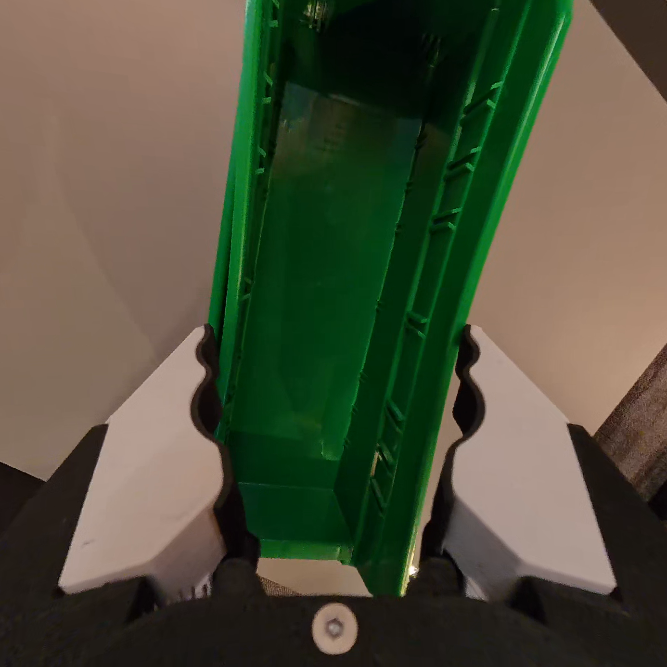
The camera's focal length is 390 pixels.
Operator: Using depth, how far is the dark strip at (647, 34) from the green bins at (327, 249)? Give it in cm. Answer in JSON.
Robot: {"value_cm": 35.4}
Operator: Is the dark strip at (647, 34) located more distant from the camera compared to the green bins at (327, 249)? Answer in JSON.
Robot: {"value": true}
Operator: I'd like the distance from the camera to the point at (277, 181). Give it in cm. Answer in JSON.
Robot: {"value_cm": 21.2}
Operator: When you look at this photo, can you tell me which of the two, the point at (568, 97) or the point at (436, 378), is positioned farther away from the camera that took it? Answer in JSON.
Robot: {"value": "point at (568, 97)"}
Operator: Measure the straight-line distance from the point at (436, 378) to the point at (543, 59). Give it in cm. Answer in JSON.
Robot: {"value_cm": 11.1}
Operator: Which of the point at (478, 66) and the point at (660, 504) is the camera farther from? Answer in JSON.
Robot: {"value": "point at (660, 504)"}
Operator: How far is the point at (543, 59) from where the picture was taken? Give it in cm. Answer in JSON.
Robot: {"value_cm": 13.1}
